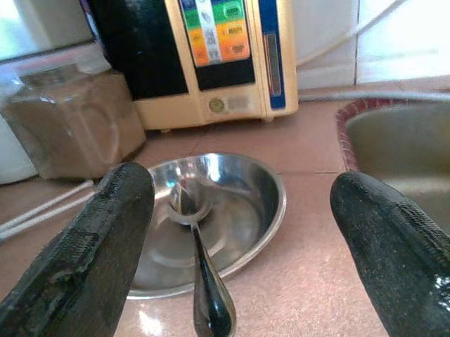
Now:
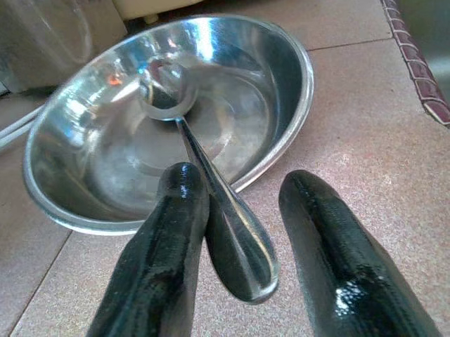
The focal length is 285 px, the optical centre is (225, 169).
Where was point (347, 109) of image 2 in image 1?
[310, 225]
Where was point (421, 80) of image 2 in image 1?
hidden
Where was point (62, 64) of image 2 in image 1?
[92, 163]
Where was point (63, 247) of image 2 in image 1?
hidden
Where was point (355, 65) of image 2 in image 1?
[318, 191]
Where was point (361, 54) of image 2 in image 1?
[323, 182]
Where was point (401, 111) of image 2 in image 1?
hidden
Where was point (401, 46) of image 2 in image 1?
hidden
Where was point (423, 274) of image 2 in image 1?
out of view
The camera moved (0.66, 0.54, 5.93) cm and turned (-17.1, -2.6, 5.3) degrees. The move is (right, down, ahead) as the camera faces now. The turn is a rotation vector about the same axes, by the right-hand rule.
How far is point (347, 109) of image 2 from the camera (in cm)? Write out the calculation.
Same point in image 1: (310, 225)
Lens distortion: small
With the camera's turn undone = (310, 225) rotated by (17.1, 2.6, -5.3) degrees = (324, 131)
Parallax in x = 324 - 347 = -23 px
Pixels from centre = 324 - 225 = 99 px
Depth = (focal length * move right - pixels from centre * move ahead) / parallax = (285 * 0.66 - 99 * 5.93) / (-23) = (188.1 - 587.07) / (-23) = -398.97 / (-23) = 17.3 cm
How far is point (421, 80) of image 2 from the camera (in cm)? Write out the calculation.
Same point in image 1: hidden, so can't triangulate
Depth ~ 17.0 cm
